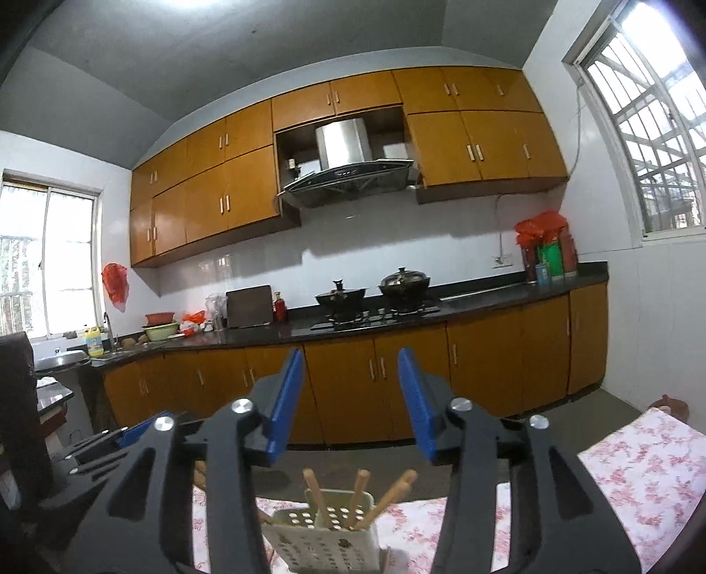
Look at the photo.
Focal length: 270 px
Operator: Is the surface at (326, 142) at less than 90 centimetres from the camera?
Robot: No.
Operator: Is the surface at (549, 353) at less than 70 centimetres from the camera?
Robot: No.
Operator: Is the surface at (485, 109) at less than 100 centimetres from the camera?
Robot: No.
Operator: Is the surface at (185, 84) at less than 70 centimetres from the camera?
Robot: No.
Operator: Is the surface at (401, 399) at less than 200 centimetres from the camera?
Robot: Yes.
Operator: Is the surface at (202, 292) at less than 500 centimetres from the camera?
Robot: Yes.
